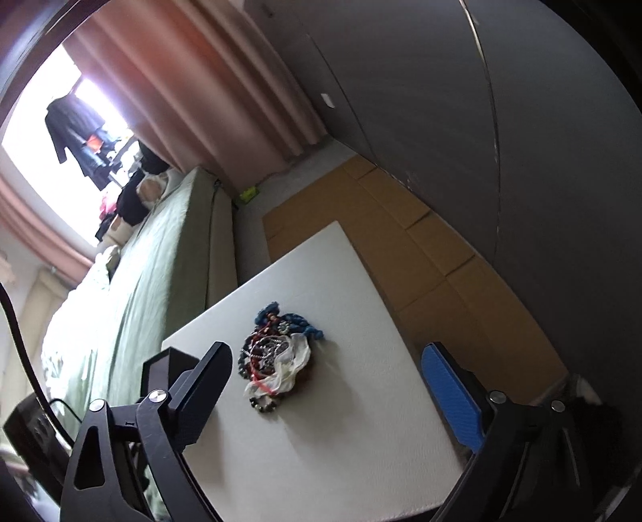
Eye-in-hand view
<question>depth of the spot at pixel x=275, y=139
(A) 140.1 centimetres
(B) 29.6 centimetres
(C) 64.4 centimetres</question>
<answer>A</answer>
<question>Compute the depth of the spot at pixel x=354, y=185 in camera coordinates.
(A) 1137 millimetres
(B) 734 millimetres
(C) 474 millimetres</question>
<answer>A</answer>
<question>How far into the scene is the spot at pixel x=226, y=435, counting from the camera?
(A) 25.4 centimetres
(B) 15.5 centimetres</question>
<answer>A</answer>
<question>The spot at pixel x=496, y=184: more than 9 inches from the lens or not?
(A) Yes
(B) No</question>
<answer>A</answer>
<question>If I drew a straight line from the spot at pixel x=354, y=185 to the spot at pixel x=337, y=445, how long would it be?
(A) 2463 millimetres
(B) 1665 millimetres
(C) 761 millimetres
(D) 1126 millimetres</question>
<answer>D</answer>
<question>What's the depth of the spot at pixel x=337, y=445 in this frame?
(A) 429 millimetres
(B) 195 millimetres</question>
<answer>B</answer>
